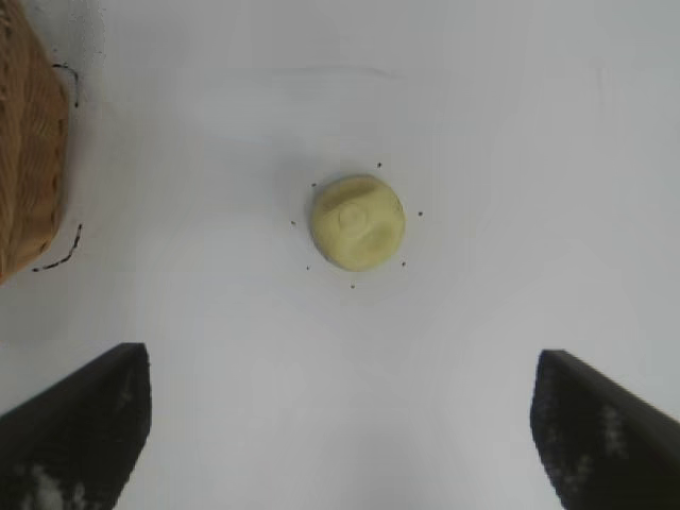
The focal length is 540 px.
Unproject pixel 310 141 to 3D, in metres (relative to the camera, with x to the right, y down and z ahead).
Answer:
(-0.023, -0.070, 0.376)

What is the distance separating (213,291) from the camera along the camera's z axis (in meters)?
0.373

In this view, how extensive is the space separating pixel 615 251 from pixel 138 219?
0.320 metres

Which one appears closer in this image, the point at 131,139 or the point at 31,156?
the point at 31,156

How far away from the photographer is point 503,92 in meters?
0.369

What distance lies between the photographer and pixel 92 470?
0.316ft

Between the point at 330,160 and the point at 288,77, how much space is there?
0.219 feet

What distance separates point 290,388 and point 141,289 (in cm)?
12.3

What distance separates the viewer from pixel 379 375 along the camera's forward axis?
36.0cm

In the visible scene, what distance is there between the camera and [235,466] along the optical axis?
36.2cm

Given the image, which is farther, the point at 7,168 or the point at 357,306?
the point at 357,306

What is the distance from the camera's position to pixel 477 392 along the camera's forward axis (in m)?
0.354

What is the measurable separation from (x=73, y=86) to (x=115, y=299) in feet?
0.508

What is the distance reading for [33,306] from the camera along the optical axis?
15.01 inches

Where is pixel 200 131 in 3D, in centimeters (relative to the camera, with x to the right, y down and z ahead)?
(-10.0, -7.8, 38.3)

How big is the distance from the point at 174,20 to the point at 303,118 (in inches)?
4.61

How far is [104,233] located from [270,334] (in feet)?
0.447

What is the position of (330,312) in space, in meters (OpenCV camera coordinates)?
(-0.008, 0.047, 0.366)

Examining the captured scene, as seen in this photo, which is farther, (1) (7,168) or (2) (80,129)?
(2) (80,129)

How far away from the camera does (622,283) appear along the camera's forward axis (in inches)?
13.89

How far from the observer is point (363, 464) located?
356 millimetres
